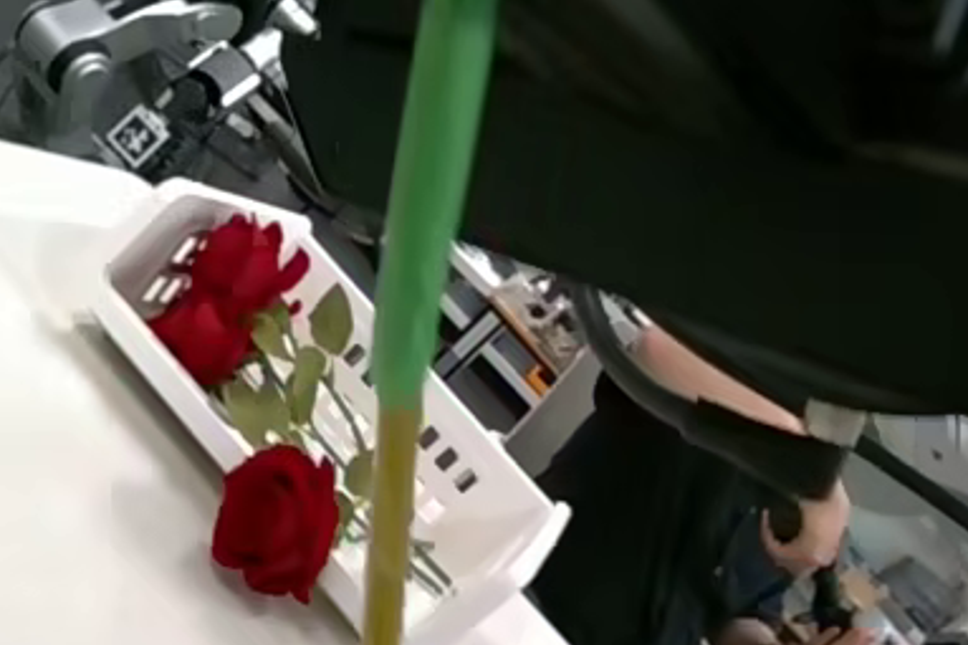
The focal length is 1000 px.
> Someone sharing the camera's viewpoint is told to glance toward the red flower at (x=241, y=264). With 12 o'clock straight ahead, should they glance nearer 3 o'clock or 9 o'clock? Format: JSON
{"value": "9 o'clock"}
> To slide the red rose at (x=281, y=522) away from the centre of the photo, which side of it should you push on, left or right? Format: JSON
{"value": "right"}
